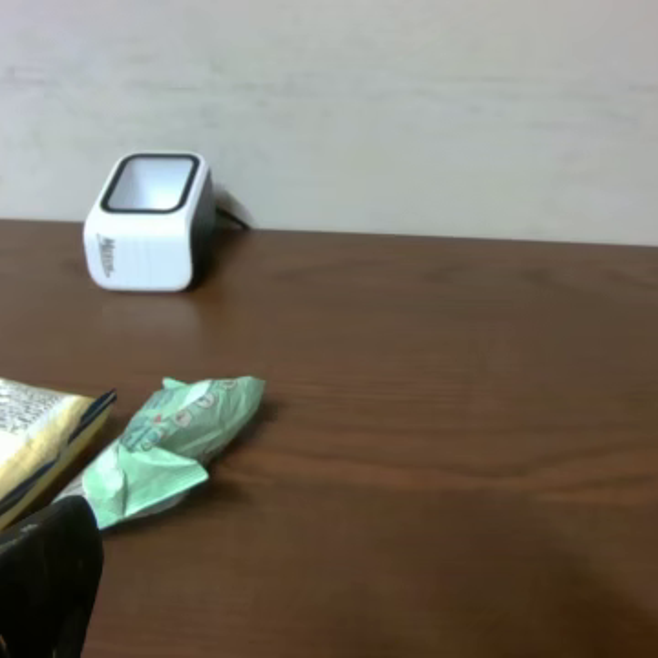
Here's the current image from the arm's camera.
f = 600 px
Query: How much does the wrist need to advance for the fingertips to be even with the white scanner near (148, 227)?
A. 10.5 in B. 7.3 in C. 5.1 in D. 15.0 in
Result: D
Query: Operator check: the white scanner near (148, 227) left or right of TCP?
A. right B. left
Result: B
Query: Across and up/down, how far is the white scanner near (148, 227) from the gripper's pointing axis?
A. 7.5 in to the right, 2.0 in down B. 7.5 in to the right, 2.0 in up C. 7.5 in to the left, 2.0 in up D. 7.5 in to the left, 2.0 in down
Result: D
